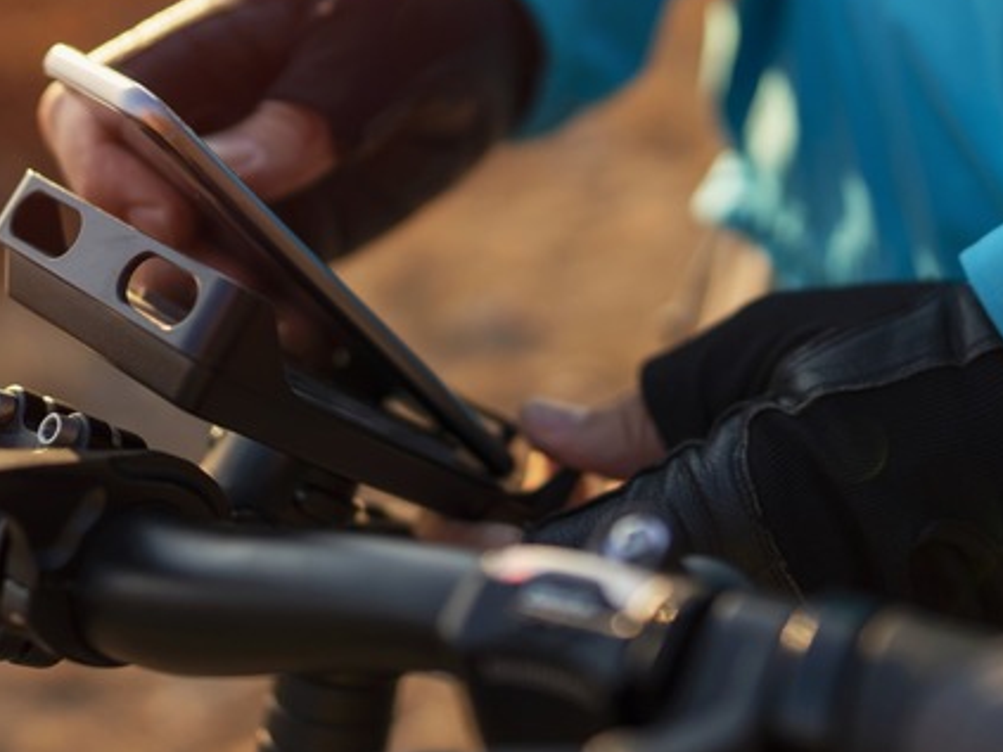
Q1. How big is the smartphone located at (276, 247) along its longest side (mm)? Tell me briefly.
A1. Estimated 142 millimeters.

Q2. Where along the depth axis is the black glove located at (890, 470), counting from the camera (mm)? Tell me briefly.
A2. 650 millimeters.

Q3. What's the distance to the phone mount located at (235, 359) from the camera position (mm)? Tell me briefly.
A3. 637 millimeters, roughly.

